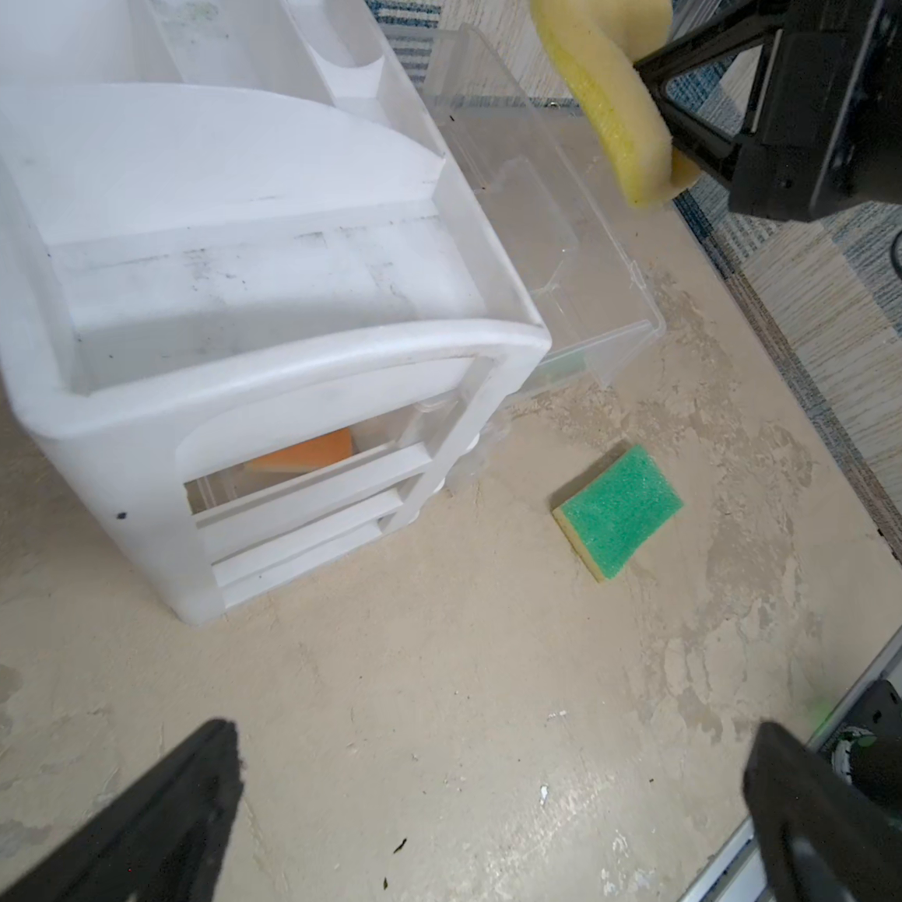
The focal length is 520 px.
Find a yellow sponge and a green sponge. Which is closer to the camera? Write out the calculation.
Yellow sponge: at (610, 88), depth ≈ 21.2 cm
Green sponge: at (622, 510), depth ≈ 46.3 cm
Compare the depths: 21.2 < 46.3
Closer: yellow sponge
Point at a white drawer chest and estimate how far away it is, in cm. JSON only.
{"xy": [229, 267], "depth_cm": 19.4}
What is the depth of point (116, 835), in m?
0.067
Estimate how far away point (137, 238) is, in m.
0.173
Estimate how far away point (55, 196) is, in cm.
15.0
